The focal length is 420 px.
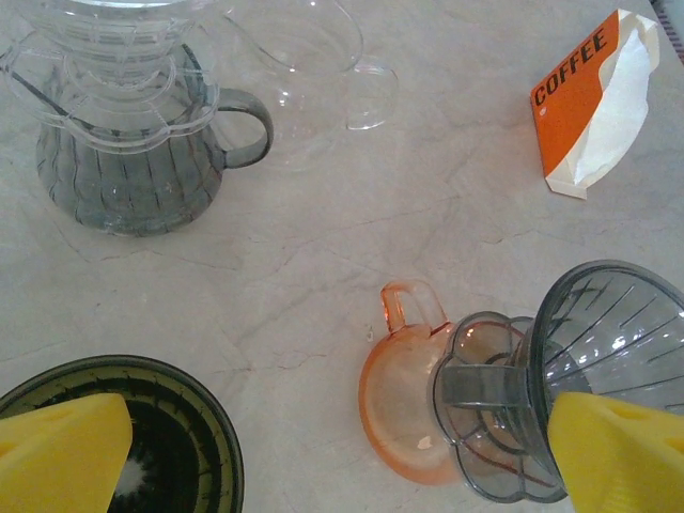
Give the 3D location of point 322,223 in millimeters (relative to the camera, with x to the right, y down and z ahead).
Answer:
(-10, -26, 323)

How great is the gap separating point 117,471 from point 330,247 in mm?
239

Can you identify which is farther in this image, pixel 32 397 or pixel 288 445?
pixel 288 445

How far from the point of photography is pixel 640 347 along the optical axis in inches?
7.36

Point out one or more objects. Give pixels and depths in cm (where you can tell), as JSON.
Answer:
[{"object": "grey glass carafe", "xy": [129, 161]}, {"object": "orange saucer", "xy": [401, 389], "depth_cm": 29.4}, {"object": "orange packet", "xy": [576, 102], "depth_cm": 39.7}]

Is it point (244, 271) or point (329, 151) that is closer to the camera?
point (244, 271)

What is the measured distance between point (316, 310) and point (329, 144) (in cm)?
14.4

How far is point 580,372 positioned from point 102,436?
20.1 centimetres

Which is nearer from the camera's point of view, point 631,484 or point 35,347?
point 631,484

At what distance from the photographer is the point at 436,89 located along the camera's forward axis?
1.387ft

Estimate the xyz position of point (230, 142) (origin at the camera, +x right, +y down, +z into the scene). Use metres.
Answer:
(-0.081, -0.089, 0.322)

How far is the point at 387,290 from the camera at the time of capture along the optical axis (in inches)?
12.58

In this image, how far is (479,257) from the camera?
362mm

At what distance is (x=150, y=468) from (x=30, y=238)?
15.5 centimetres

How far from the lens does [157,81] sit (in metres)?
0.200

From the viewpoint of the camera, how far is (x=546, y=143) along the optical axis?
43.0cm

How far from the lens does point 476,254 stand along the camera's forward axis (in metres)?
0.362

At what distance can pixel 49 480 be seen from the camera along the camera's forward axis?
6.9 centimetres
